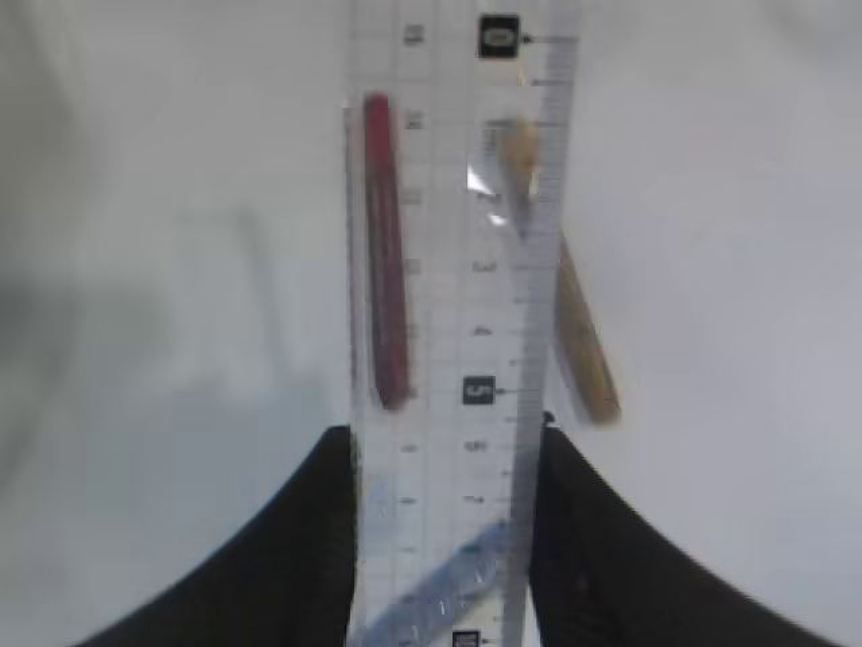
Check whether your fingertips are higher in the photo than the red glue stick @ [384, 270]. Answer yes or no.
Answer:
no
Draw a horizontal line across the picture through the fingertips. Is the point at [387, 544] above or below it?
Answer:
below
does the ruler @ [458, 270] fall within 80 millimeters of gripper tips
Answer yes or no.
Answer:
yes
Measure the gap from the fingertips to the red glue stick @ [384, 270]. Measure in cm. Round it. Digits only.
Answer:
4
